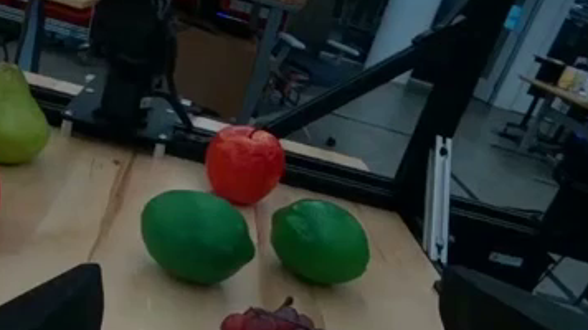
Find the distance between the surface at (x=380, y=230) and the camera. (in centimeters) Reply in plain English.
The surface at (x=380, y=230) is at a depth of 62.4 cm.

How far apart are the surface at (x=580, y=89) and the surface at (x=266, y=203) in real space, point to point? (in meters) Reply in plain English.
Taking depth into account, the surface at (x=580, y=89) and the surface at (x=266, y=203) are 5.100 m apart.

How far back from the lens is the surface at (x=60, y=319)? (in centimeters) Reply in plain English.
The surface at (x=60, y=319) has a depth from the camera of 7.8 cm.

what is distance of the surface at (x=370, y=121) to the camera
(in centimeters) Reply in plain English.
The distance from the camera to the surface at (x=370, y=121) is 426.9 cm.

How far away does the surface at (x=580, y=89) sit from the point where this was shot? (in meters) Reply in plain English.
From the viewpoint of this photo, the surface at (x=580, y=89) is 4.981 m away.

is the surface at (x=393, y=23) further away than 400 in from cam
No

